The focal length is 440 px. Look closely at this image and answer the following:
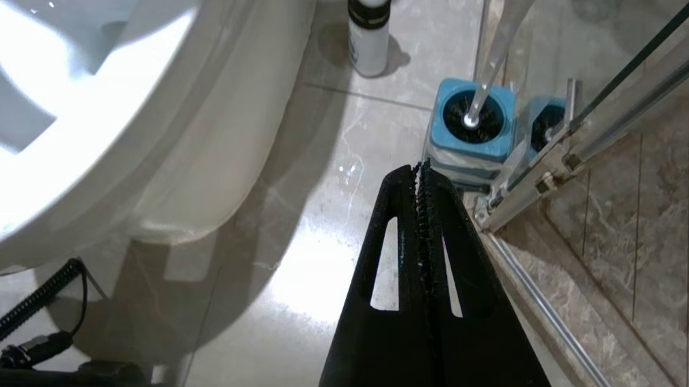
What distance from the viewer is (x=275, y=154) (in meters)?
0.689

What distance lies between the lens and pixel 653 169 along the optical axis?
0.653m

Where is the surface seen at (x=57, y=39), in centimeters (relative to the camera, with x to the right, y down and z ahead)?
(-32.4, -17.3, 51.6)

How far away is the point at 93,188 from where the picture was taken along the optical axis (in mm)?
313

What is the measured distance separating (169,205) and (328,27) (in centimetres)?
41.0

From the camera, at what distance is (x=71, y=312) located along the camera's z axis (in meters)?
0.635

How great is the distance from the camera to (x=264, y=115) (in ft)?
2.204

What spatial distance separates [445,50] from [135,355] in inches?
26.47

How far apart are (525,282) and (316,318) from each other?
0.960ft

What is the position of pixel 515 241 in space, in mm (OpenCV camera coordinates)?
(235, 67, 602)

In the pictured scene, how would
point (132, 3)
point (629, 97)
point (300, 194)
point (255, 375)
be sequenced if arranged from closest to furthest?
point (629, 97) → point (132, 3) → point (255, 375) → point (300, 194)

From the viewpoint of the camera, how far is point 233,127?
0.594 m

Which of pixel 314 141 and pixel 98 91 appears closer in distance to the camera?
pixel 98 91

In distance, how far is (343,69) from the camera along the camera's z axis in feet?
2.409

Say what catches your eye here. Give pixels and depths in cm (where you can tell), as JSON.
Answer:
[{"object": "holder", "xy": [472, 120], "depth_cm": 54.1}, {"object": "black band", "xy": [368, 18]}]

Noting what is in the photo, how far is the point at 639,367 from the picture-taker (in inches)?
21.55

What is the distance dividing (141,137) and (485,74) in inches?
13.03

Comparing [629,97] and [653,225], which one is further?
[653,225]
